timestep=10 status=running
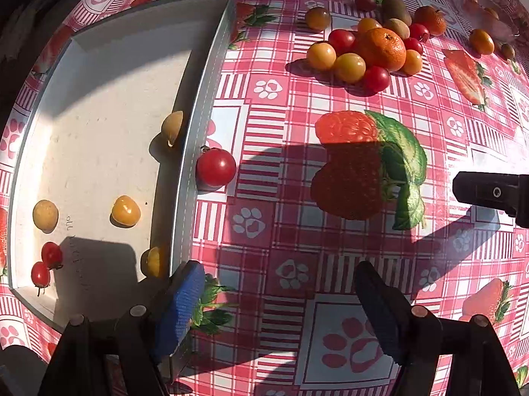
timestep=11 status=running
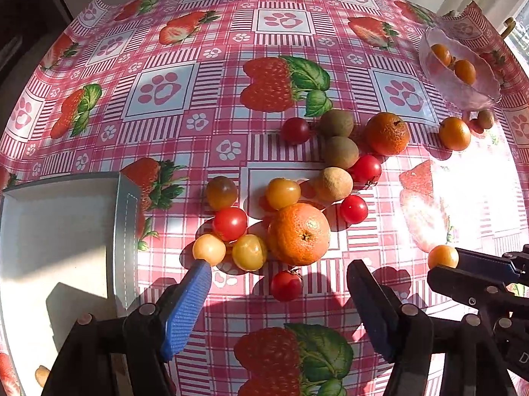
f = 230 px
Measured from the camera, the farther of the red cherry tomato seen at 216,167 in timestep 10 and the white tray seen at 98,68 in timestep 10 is the white tray.
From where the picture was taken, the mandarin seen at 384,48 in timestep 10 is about 13 cm away.
